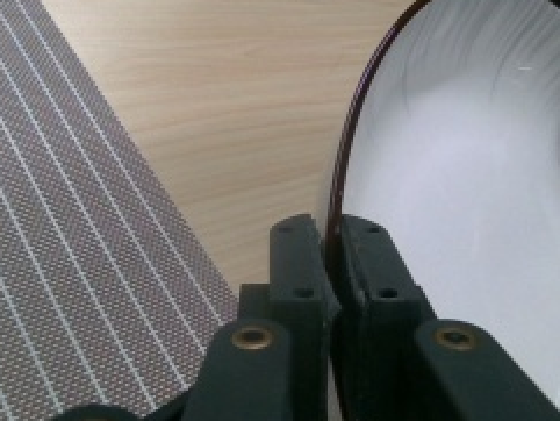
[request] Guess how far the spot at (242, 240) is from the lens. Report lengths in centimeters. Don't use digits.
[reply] Twenty-three centimetres
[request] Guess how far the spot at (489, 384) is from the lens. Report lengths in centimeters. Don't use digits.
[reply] Six centimetres
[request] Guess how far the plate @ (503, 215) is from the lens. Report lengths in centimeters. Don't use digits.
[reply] Eighteen centimetres
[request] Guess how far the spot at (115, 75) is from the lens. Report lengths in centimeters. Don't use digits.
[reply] Twenty-seven centimetres
